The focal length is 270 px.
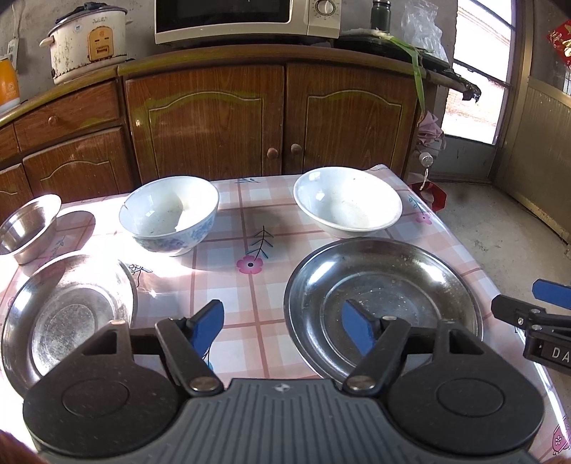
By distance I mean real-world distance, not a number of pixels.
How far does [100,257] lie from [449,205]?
1.628m

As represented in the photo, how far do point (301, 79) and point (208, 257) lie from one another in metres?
0.462

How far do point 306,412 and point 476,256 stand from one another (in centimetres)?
130.8

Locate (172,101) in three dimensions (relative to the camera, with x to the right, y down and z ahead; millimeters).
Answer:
(-253, -322, 504)

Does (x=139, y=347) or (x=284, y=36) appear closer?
(x=139, y=347)

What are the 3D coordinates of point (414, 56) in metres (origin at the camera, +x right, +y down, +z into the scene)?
(0.316, -0.453, 0.469)

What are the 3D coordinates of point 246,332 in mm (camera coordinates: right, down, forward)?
(-38, 86, 251)

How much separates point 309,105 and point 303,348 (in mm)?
554

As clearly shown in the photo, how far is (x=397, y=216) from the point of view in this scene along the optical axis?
1.067 feet

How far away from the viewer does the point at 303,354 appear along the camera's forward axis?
207 millimetres

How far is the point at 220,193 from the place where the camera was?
436mm

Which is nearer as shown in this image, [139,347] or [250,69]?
[139,347]

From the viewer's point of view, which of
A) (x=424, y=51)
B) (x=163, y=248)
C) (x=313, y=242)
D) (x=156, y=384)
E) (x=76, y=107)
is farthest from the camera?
(x=424, y=51)

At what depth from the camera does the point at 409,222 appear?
38.0 centimetres

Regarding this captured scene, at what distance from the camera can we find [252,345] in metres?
0.239

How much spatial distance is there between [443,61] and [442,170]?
1.182m

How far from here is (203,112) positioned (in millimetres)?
538

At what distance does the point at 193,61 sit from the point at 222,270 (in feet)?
1.503

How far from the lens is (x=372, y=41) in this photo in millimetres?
531

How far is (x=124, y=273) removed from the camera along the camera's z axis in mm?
257

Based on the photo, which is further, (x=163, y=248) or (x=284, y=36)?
(x=284, y=36)

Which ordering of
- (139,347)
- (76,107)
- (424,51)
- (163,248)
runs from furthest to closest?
(424,51) > (76,107) > (163,248) > (139,347)

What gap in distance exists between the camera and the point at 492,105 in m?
1.332
